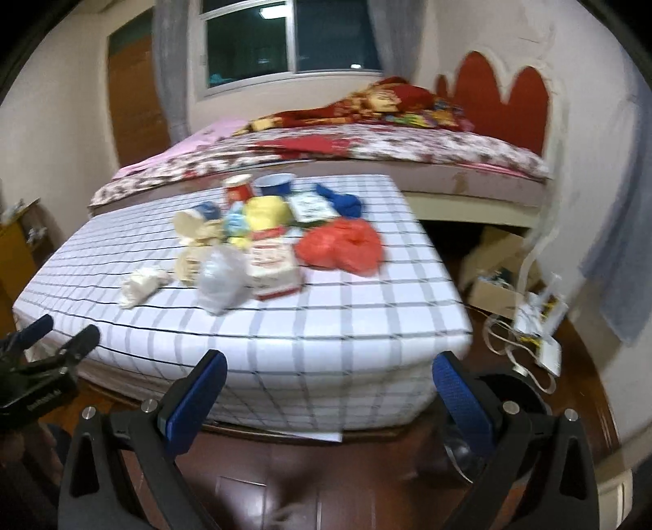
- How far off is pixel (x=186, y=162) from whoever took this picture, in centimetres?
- Pixel (x=186, y=162) sits about 66.1 centimetres away.
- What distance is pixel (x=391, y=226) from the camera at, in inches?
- 15.0 inches or so.
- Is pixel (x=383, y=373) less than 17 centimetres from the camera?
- no
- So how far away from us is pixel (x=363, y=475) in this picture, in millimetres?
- Roughly 430 millimetres.
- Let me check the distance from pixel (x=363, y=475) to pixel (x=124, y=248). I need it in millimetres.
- My estimate is 727 millimetres.
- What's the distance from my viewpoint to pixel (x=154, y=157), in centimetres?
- Somewhere near 96.1 centimetres.
